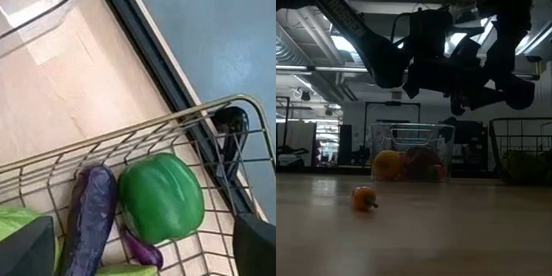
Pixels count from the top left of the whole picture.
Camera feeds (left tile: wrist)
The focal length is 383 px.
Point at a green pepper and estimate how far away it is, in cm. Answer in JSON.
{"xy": [163, 199], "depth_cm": 34.0}
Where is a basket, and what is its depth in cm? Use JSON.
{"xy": [244, 119], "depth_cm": 40.0}
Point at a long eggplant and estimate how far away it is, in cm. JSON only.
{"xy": [87, 242], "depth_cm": 34.1}
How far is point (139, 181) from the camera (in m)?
0.348
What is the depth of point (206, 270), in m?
0.431
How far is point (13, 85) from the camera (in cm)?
37.5
